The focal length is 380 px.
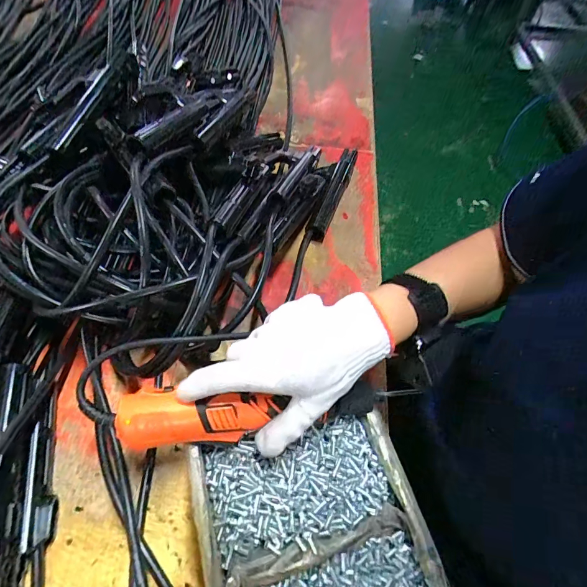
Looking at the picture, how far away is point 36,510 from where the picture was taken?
1.102 ft

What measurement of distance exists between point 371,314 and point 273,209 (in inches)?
9.46

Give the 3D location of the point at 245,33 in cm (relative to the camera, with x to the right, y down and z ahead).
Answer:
(-11.7, -64.1, 92.9)

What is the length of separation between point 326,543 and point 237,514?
78 mm

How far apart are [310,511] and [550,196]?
346 mm

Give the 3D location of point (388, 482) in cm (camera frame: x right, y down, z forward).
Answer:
(8.8, 17.4, 34.5)

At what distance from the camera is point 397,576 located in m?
0.31

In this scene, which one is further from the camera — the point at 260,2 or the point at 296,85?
the point at 260,2

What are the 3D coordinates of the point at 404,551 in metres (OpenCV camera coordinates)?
(0.095, 0.220, 0.321)

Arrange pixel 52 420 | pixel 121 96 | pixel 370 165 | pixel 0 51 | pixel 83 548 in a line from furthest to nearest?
pixel 0 51 → pixel 370 165 → pixel 121 96 → pixel 52 420 → pixel 83 548

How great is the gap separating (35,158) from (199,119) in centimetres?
20.6

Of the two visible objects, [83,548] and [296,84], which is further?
[296,84]

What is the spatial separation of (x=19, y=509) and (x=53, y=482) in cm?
4.1

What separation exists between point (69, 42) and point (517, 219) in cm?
93.9

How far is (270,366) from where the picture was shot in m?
0.31

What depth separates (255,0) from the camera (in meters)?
0.96

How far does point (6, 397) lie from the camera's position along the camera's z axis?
360 mm

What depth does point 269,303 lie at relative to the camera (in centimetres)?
52.8

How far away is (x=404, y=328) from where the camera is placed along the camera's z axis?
1.103 ft

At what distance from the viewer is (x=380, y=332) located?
1.011 ft

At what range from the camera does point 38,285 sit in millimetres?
398

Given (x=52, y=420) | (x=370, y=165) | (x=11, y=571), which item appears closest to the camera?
(x=11, y=571)

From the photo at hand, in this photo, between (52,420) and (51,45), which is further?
(51,45)
